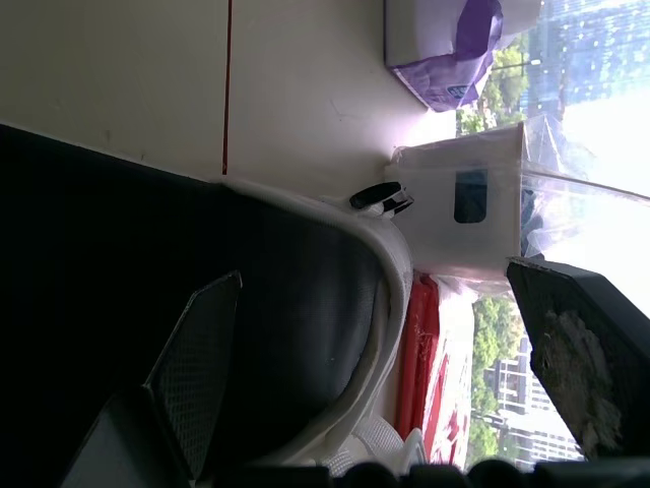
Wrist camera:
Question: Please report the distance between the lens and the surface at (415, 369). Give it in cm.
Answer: 39.0 cm.

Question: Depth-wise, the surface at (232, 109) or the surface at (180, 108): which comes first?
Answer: The surface at (180, 108).

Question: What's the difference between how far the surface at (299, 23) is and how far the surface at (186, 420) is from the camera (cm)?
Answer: 14.5 cm.

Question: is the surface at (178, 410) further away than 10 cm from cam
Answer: No.

